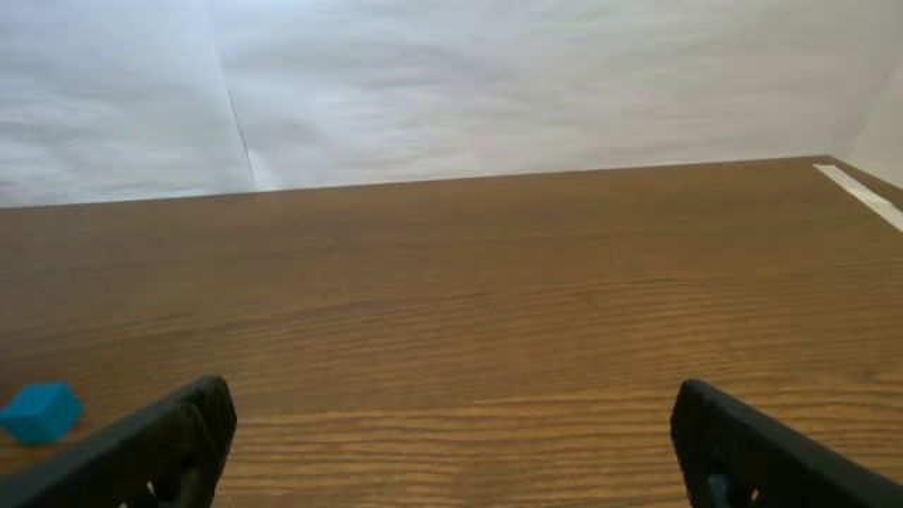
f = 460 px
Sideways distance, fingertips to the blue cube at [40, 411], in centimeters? left by 26.2 cm
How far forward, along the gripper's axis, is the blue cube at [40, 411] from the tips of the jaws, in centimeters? approximately 13.2 cm
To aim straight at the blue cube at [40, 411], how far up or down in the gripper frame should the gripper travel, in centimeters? down by 14.9 cm
